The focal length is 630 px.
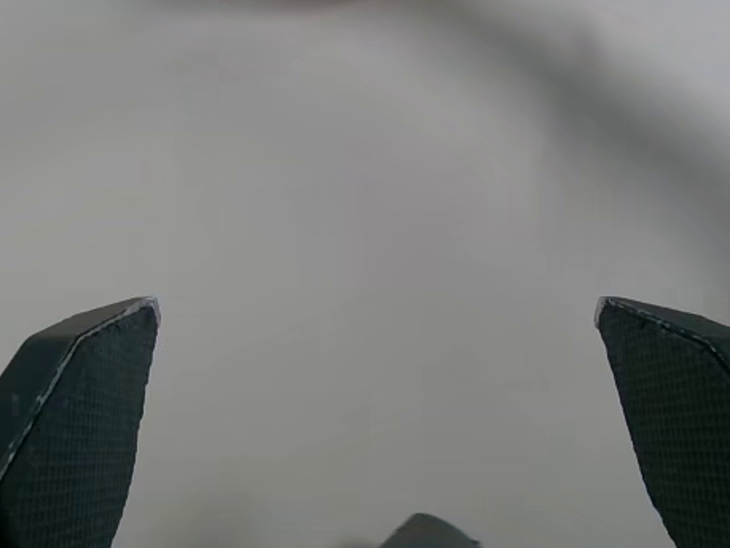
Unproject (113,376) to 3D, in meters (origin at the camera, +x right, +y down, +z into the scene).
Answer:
(-0.033, 0.013, 0.080)

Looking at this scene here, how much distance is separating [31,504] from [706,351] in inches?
2.96

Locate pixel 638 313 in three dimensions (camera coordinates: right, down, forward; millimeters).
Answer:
(39, 6, 92)

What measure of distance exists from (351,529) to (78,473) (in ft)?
0.362

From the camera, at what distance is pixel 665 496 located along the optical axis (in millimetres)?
86

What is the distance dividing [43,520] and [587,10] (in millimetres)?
432

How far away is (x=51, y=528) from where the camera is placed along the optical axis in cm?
6.2

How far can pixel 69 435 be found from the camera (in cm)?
6.6

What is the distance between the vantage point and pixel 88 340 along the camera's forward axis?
0.073m

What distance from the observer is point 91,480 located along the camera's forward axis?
0.234 ft

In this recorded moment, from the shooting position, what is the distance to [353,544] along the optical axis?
163mm

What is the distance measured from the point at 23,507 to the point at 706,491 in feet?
0.245

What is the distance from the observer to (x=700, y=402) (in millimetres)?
77

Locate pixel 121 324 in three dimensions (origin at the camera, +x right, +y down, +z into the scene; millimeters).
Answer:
(-33, 7, 84)

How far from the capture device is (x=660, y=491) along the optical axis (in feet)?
0.286

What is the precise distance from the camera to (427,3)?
14.93 inches
